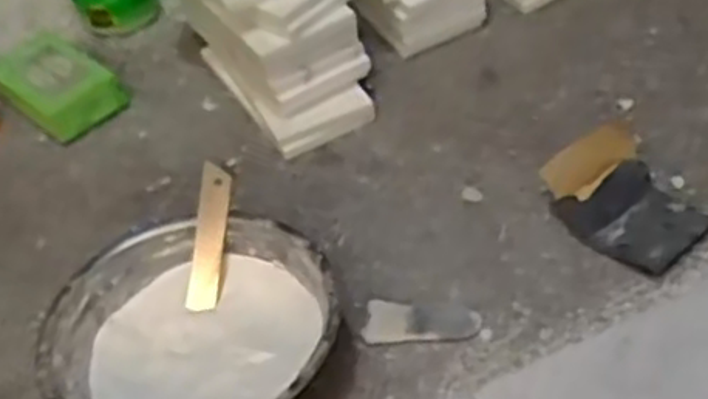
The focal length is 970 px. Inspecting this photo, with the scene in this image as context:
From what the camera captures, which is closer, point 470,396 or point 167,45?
point 470,396

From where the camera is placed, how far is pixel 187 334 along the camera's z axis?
0.604 metres

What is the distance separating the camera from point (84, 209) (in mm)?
720

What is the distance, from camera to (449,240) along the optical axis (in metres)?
0.650

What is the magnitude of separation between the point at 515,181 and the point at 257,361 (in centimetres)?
23.2

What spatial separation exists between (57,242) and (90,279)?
0.349 ft

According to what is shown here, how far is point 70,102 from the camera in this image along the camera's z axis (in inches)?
30.85

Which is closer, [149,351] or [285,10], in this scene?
[149,351]

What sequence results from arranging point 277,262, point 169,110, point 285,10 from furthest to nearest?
1. point 169,110
2. point 285,10
3. point 277,262

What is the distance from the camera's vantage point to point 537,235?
641 millimetres

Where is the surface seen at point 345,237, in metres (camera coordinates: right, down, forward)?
(-0.005, 0.025, 0.652)

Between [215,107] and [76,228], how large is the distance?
0.157 m

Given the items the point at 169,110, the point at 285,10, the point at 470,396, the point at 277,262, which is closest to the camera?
the point at 470,396

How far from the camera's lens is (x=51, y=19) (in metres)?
0.911

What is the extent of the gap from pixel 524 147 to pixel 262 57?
0.198 m

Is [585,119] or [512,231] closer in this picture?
[512,231]

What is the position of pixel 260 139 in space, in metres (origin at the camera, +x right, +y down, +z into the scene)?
(-0.069, -0.044, 0.755)

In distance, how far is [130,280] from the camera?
2.042ft

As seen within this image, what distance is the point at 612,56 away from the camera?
76.8cm

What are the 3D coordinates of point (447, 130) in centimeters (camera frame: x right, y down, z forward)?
(7.0, -5.2, 73.3)

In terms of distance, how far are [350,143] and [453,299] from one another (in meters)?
0.179

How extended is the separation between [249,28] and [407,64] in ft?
0.485

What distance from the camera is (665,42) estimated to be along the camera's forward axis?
778mm
